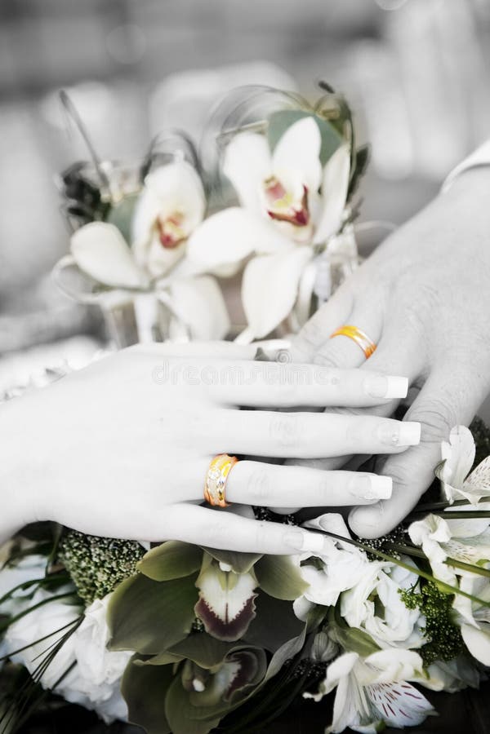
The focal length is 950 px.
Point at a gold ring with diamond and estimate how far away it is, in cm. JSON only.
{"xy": [218, 479], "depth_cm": 33.2}
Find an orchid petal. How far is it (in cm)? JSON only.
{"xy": [232, 239], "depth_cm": 42.2}
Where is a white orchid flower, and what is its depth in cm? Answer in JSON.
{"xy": [274, 219], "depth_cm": 40.8}
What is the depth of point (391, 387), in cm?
33.4
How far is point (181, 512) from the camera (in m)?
0.329
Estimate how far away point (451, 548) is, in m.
0.306
